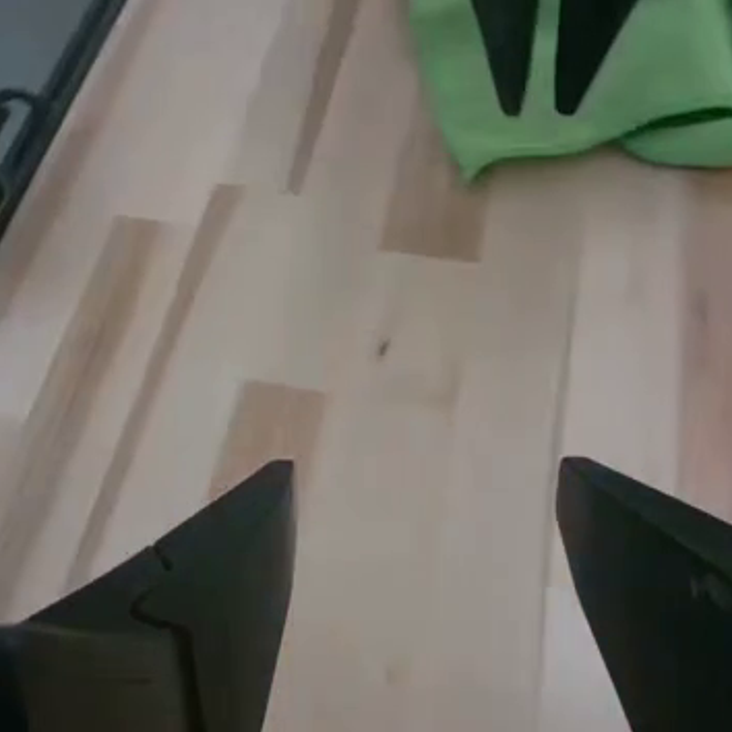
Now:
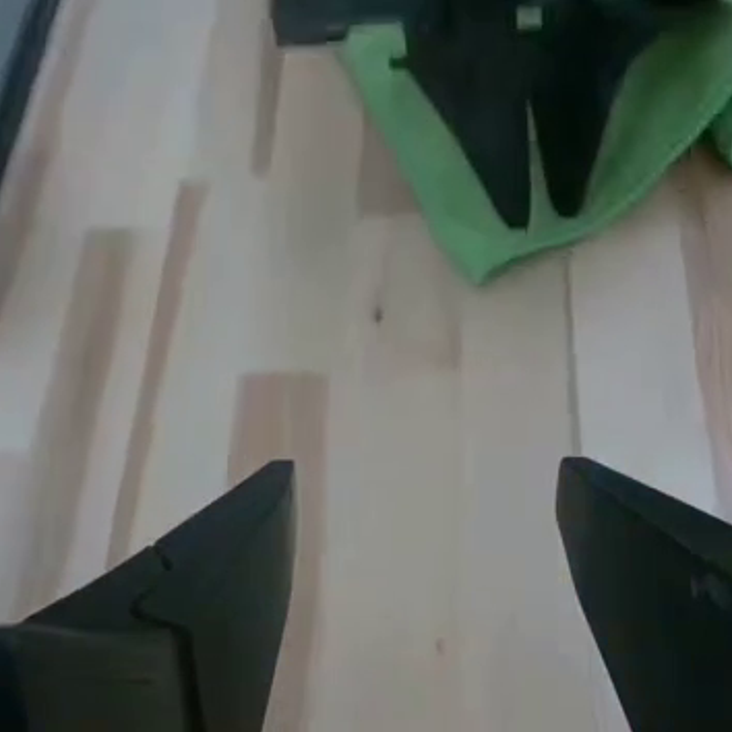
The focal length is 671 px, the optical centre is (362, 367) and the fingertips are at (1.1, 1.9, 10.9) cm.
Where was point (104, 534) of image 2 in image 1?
[85, 509]
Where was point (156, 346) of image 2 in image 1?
[165, 339]
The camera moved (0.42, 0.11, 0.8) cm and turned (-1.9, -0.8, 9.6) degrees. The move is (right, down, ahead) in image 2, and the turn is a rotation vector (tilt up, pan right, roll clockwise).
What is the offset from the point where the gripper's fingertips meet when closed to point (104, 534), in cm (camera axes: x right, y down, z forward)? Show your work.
Match in image 1: (85, 509)
Lens distortion: small
Without the rotation = (85, 509) rotated by (1.9, 0.8, -9.6) degrees = (123, 528)
Disparity in x = 123 − 104 = 19 px
Pixels from centre = 123 − 362 = -239 px
Depth = (focal length × move right − pixels from centre × move ahead) / disparity = (671 × 0.42 − (-239) × 0.8) / 19 = (281.82 − (-191.2)) / 19 = 473.02 / 19 = 24.9 cm
Right of the camera = (x − centre x) × depth / focal length = (104 − 362) × 24.9 / 671 = -9.6 cm
Down from the camera = (y − centre y) × depth / focal length = (534 − 367) × 24.9 / 671 = 6.2 cm
Offset = (right, down, depth) − fingertips = (-9.6, 6.2, 24.9) − (1.1, 1.9, 10.9) = (-10.7, 4.3, 14.0) cm
Is that point where the fingertips would close? no
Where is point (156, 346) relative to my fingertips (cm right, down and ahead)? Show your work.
Match in image 1: (165, 339)
Lens distortion: small
Without the rotation = (165, 339) rotated by (1.9, 0.8, -9.6) degrees = (171, 349)
Disparity in x = 171 − 156 = 15 px
Pixels from centre = 171 − 362 = -191 px
Depth = (focal length × move right − pixels from centre × move ahead) / disparity = (671 × 0.42 − (-191) × 0.8) / 15 = (281.82 − (-152.8)) / 15 = 434.62 / 15 = 29.0 cm
Right of the camera = (x − centre x) × depth / focal length = (156 − 362) × 29.0 / 671 = -8.9 cm
Down from the camera = (y − centre y) × depth / focal length = (346 − 367) × 29.0 / 671 = -0.9 cm
Offset = (right, down, depth) − fingertips = (-8.9, -0.9, 29.0) − (1.1, 1.9, 10.9) = (-10.0, -2.8, 18.1) cm
Is that point where the fingertips would close? no
